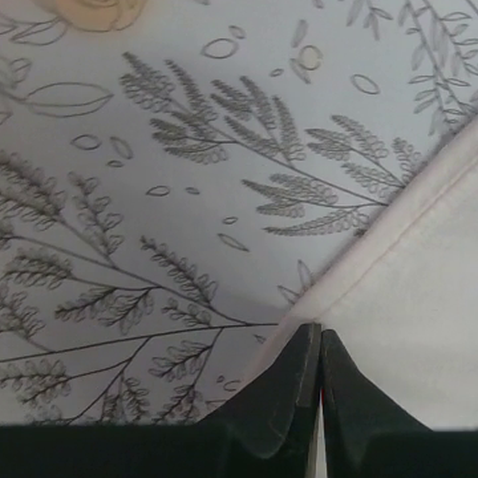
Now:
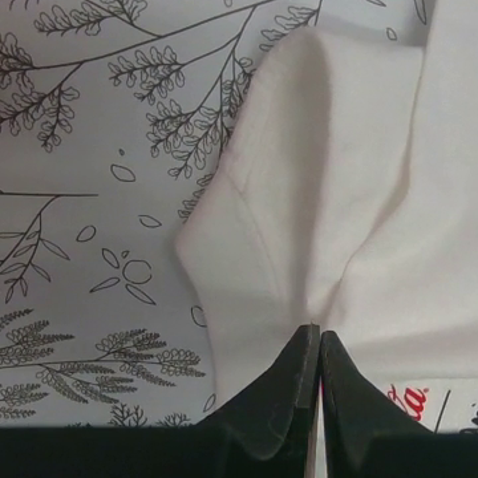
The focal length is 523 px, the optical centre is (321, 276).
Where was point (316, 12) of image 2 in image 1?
[209, 348]
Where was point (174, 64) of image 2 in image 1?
[62, 376]
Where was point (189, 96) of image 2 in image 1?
[71, 404]
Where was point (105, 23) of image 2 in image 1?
[2, 335]
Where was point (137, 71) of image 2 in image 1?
[24, 378]
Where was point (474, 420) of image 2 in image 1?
out of view
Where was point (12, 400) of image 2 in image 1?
out of view
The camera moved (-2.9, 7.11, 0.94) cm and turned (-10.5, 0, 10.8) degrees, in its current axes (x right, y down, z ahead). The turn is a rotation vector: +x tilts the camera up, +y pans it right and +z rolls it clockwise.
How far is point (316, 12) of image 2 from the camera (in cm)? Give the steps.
Same point in image 1: (209, 348)
Lens distortion: small
With the camera's turn undone = (209, 348) rotated by (10.5, 0, -10.8) degrees = (217, 272)
Shift in y = 272 - 12 = 260 px
Pixels from centre = 272 - 276 = -4 px
Depth = (focal length · move down - pixels from centre · move ahead) / shift = (523 · 7.11 - (-4) · 0.94) / 260 = (3718.53 - (-3.76)) / 260 = 3722.29 / 260 = 14.3 cm
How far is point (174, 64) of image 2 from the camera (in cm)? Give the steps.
Same point in image 1: (62, 376)
Lens distortion: small
With the camera's turn undone = (62, 376) rotated by (10.5, 0, -10.8) degrees = (83, 325)
Shift in y = 325 - 64 = 261 px
Pixels from centre = 325 - 276 = 49 px
Depth = (focal length · move down - pixels from centre · move ahead) / shift = (523 · 7.11 - 49 · 0.94) / 261 = (3718.53 - 46.06) / 261 = 3672.47 / 261 = 14.1 cm
